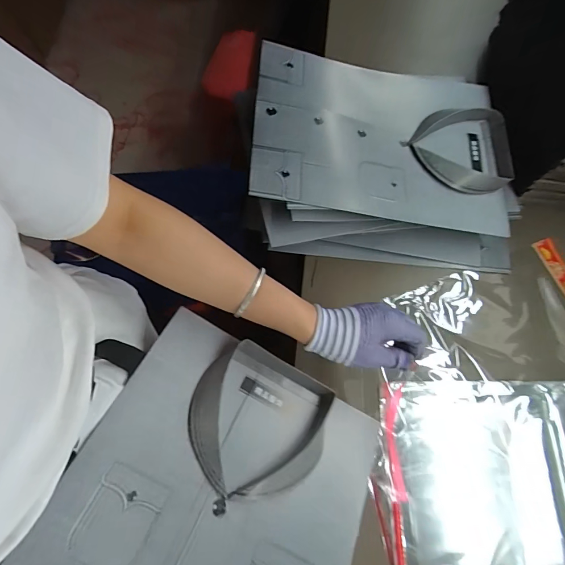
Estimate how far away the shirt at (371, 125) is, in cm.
52.5
